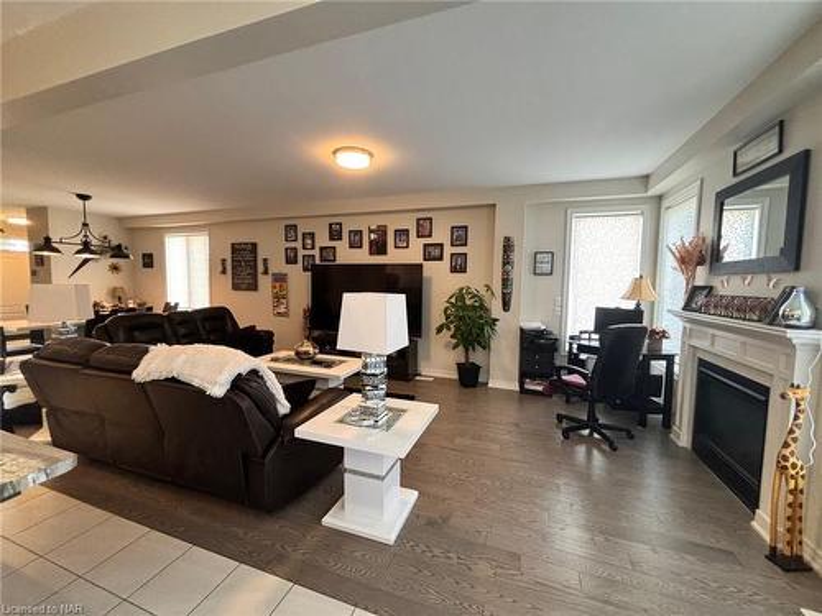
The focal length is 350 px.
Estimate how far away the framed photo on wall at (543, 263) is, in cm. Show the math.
Opposite edges: (543, 250), (543, 276)
Physical size ≈ 32.8 cm
Apparent size = 276 - 250 = 26 px
Depth = focal length * physical size / apparent size = 350 * 32.8 / 26 = 441.5 cm
